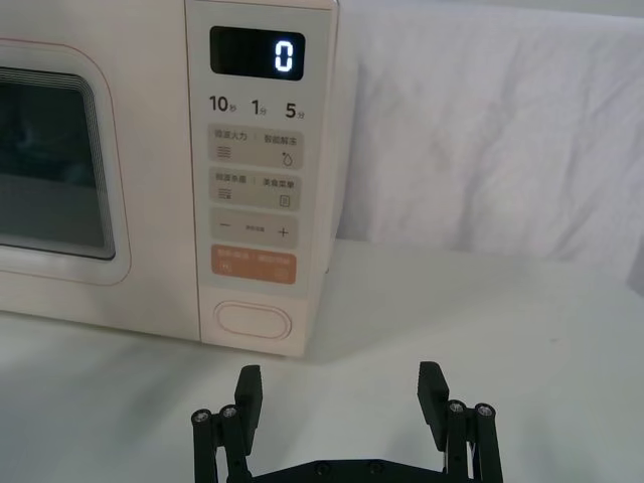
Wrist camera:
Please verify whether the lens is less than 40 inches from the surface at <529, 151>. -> yes
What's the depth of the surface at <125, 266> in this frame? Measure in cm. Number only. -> 28.4
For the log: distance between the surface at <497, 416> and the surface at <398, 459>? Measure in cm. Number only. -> 8.6
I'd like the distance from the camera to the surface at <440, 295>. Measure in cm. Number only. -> 41.9
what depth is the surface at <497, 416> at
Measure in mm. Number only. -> 279
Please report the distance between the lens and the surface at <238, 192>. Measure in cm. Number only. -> 24.5
